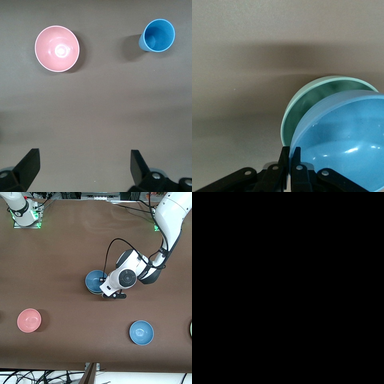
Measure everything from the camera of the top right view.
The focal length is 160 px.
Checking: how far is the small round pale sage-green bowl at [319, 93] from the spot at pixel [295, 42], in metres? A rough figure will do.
The real-world distance between the small round pale sage-green bowl at [319, 93] and the spot at pixel [295, 42] is approximately 0.08 m.

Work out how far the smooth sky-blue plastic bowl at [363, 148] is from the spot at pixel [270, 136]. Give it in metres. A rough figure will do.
In the real scene, the smooth sky-blue plastic bowl at [363, 148] and the spot at pixel [270, 136] are separated by 0.14 m, point to point.

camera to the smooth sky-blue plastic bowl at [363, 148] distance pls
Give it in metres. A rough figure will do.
The distance from the camera to the smooth sky-blue plastic bowl at [363, 148] comes out to 0.18 m.

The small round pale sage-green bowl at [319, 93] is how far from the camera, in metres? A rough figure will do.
The photo places the small round pale sage-green bowl at [319, 93] at a depth of 0.22 m.

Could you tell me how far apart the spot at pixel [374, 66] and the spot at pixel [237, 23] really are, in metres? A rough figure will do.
A string stretched from the spot at pixel [374, 66] to the spot at pixel [237, 23] would measure 0.19 m.

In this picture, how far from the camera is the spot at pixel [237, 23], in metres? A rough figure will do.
In this image, the depth of the spot at pixel [237, 23] is roughly 0.18 m.

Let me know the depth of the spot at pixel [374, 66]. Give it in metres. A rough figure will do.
The distance from the camera to the spot at pixel [374, 66] is 0.22 m.

